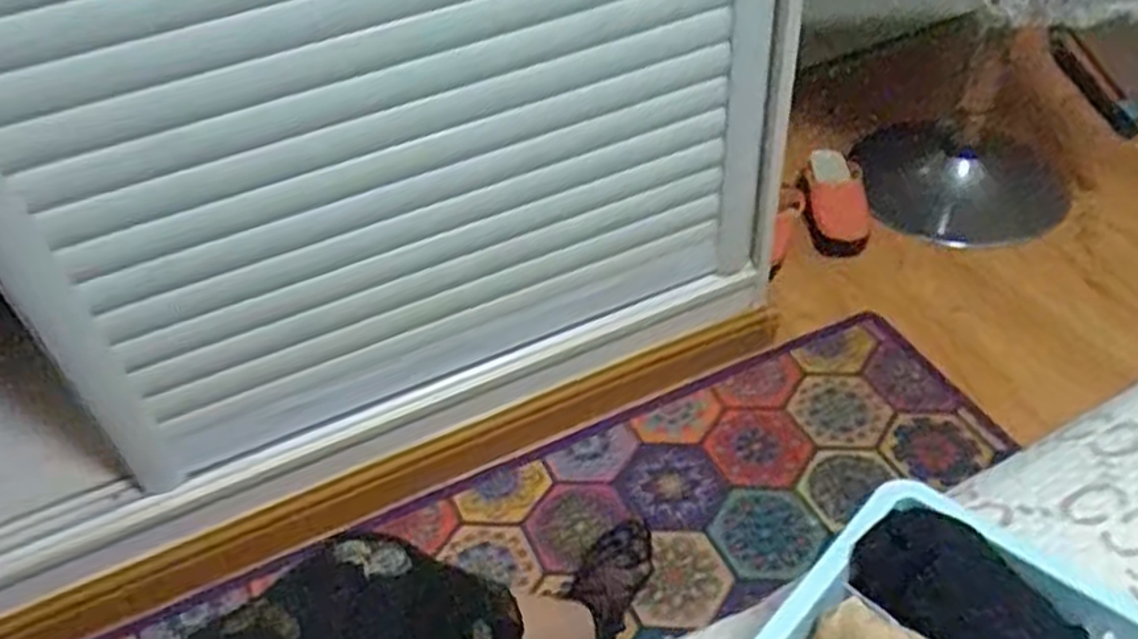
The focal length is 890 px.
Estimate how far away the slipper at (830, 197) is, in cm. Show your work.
Edge pixels: (819, 149), (846, 258)
Actual size across the line of sight: about 17.9 cm
Size in the image = sqrt((846 - 819)^2 + (258 - 149)^2) = 112 px
Depth = focal length * actual size / size in the image = 890 * 17.9 / 112 = 142.2 cm
